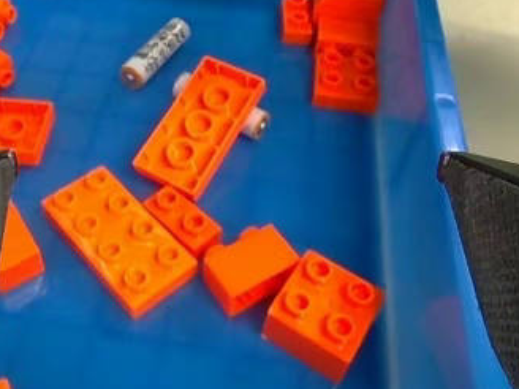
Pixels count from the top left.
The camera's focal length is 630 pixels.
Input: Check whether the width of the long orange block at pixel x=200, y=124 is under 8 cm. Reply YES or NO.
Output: YES
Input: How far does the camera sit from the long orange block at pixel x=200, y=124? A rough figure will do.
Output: 27 cm
